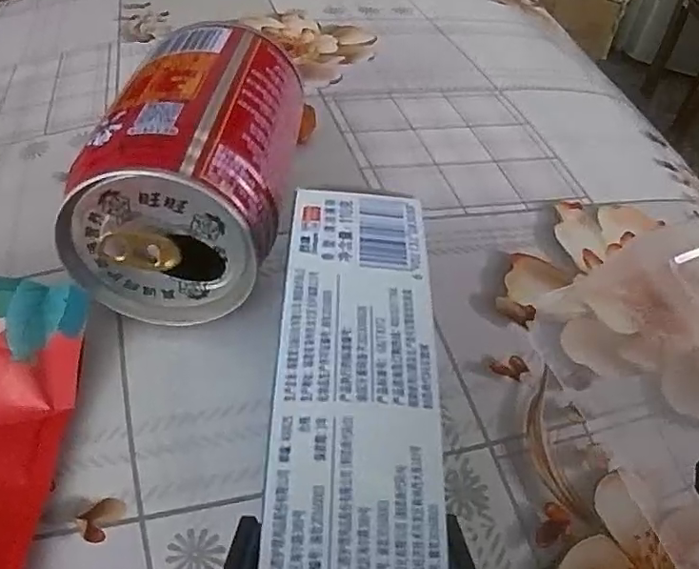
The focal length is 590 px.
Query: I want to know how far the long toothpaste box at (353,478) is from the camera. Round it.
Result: 4 inches.
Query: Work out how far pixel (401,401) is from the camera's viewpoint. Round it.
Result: 4 inches.
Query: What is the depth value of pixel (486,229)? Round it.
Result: 9 inches.
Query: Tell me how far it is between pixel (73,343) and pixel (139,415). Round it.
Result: 1 inch.
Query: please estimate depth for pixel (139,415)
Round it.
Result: 6 inches.
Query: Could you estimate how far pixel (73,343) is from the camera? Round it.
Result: 6 inches.
